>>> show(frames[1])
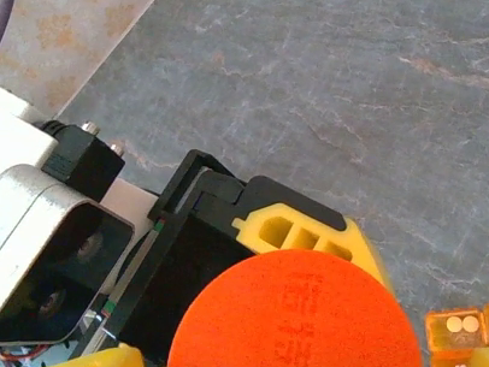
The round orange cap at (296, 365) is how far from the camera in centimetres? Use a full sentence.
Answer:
The camera is separated from the round orange cap at (296, 365) by 8.5cm.
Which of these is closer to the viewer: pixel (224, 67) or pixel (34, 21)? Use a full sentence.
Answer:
Of pixel (224, 67) and pixel (34, 21), the shallower in depth is pixel (224, 67).
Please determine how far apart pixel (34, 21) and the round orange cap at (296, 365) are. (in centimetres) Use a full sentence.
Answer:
Measured point to point, pixel (34, 21) and the round orange cap at (296, 365) are 70.8cm apart.
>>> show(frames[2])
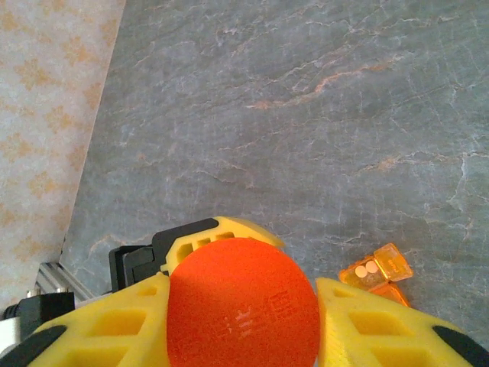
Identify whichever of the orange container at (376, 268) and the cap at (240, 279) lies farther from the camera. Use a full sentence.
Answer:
Between the orange container at (376, 268) and the cap at (240, 279), the object deeper in the scene is the orange container.
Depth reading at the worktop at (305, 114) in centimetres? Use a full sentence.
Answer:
From where the picture was taken, the worktop at (305, 114) is about 34.1cm away.
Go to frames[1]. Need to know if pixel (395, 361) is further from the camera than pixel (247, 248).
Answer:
no
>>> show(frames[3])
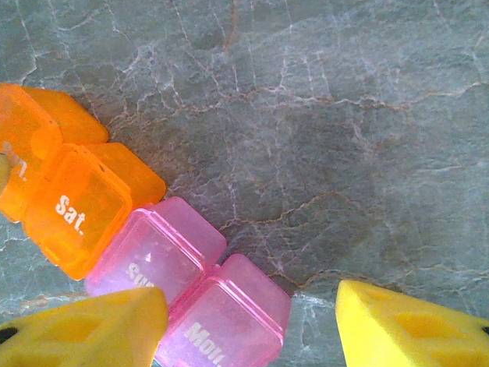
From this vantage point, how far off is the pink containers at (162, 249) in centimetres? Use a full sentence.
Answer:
In this image, the depth of the pink containers at (162, 249) is roughly 8.8cm.
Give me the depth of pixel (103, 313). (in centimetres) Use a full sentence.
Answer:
In this image, the depth of pixel (103, 313) is roughly 7.1cm.
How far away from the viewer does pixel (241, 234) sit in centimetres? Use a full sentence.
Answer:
The estimated depth of pixel (241, 234) from the camera is 10.4cm.
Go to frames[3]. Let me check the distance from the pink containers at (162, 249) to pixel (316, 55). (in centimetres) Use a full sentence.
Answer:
The pink containers at (162, 249) and pixel (316, 55) are 7.1cm apart.
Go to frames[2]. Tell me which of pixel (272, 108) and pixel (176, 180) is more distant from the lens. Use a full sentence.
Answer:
Between pixel (272, 108) and pixel (176, 180), the more distant from the lens is pixel (176, 180).
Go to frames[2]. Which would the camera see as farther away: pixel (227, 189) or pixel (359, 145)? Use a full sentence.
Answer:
Between pixel (227, 189) and pixel (359, 145), the one lying at greater depth is pixel (227, 189).
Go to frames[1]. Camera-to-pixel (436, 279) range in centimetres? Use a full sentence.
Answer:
In camera coordinates, pixel (436, 279) has a depth of 34.2cm.
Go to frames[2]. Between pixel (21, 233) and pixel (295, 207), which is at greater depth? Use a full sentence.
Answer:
Looking at pixel (21, 233) and pixel (295, 207), the one further back is pixel (21, 233).
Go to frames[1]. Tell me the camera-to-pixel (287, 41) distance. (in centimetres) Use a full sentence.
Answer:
The camera sees pixel (287, 41) at a depth of 50.0cm.
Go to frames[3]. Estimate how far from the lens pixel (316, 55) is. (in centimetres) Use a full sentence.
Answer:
The distance between the lens and pixel (316, 55) is 8.7cm.
